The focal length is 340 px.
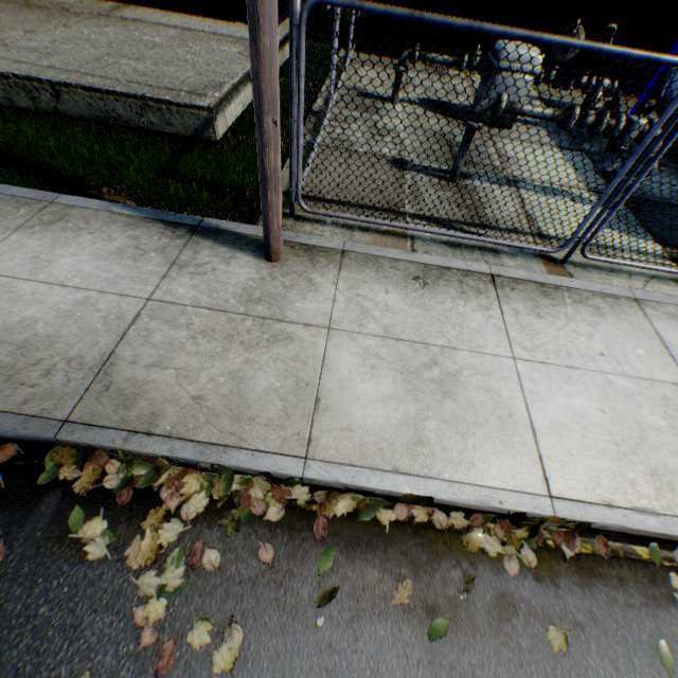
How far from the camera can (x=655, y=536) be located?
8.79 feet

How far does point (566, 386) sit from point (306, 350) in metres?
2.57

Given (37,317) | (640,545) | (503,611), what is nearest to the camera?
(503,611)

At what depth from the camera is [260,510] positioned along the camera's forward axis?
252cm

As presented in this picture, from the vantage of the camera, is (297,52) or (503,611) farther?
(297,52)

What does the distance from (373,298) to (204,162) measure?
12.1 ft

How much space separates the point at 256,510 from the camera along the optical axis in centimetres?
251

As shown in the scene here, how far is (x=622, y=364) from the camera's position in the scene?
11.8ft

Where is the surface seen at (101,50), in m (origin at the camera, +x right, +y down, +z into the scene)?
(-4.59, -5.57, 6.54)

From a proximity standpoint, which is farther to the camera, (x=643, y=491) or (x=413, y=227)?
(x=413, y=227)

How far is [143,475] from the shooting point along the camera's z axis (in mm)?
2562

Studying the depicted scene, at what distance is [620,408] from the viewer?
3238mm

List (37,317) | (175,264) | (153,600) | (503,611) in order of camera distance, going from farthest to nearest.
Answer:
(175,264)
(37,317)
(503,611)
(153,600)

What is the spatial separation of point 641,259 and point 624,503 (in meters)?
4.00

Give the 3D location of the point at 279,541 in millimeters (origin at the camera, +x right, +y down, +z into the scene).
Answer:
(-427, 1448, 2420)

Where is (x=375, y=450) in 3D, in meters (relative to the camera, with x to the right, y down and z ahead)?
(0.29, 0.89, 2.71)

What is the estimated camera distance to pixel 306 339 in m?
3.33

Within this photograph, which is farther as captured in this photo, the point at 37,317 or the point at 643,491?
the point at 37,317

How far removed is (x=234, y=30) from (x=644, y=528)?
1225cm

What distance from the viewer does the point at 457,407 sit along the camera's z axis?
3045mm

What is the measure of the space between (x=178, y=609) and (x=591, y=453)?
334 centimetres

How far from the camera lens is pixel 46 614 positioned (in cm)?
205

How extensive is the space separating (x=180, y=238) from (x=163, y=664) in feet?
12.6
